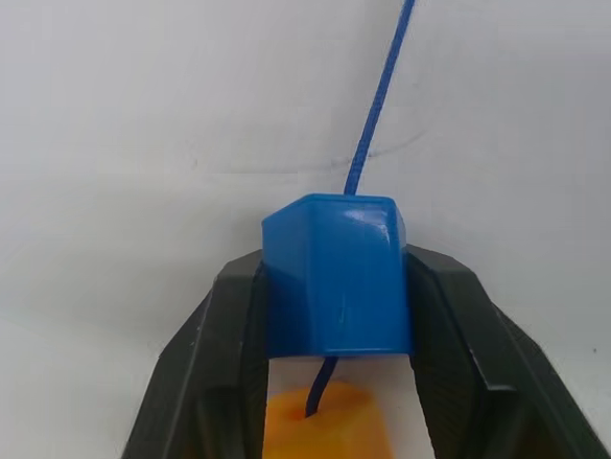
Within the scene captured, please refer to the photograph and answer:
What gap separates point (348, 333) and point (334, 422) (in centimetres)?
2.6

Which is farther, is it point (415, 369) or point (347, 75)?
point (347, 75)

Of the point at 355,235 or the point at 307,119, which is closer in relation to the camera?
the point at 355,235

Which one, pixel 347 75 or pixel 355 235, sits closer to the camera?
pixel 355 235

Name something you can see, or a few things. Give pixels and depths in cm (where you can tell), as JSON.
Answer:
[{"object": "yellow-orange block", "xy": [324, 434], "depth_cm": 8.8}, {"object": "lace", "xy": [382, 87]}, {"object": "blue block", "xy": [336, 277], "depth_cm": 7.9}]

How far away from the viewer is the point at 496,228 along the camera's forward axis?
110 millimetres

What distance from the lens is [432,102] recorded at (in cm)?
11.5

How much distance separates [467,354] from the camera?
6.2 centimetres

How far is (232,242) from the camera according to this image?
0.117 m

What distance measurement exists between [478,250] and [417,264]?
1.48 inches

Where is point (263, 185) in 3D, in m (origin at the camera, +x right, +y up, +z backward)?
(-0.012, 0.013, -0.118)

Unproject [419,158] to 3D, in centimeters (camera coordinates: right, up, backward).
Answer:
(3.1, 2.0, -11.4)

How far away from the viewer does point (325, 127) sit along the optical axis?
117mm

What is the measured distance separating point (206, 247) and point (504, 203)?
0.272 feet

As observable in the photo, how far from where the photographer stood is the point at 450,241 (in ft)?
0.361

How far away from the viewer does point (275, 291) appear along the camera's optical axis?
86mm

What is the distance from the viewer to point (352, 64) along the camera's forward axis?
0.118 meters

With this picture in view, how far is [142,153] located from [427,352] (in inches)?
3.82
